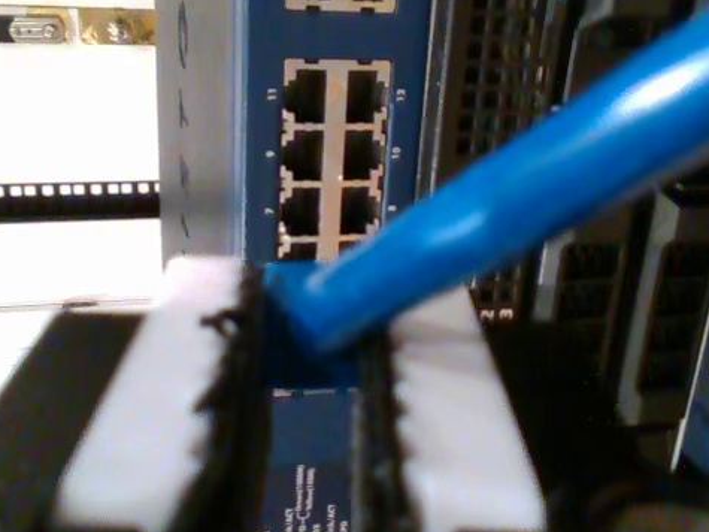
viewer distance to the blue switch @ (330, 150): 0.7 ft
estimated 3D distance, the blue switch @ (330, 150) to point (67, 67): 7.9 ft
depth of point (52, 70): 8.0 ft
point (73, 85) vs point (233, 220) farther: point (73, 85)
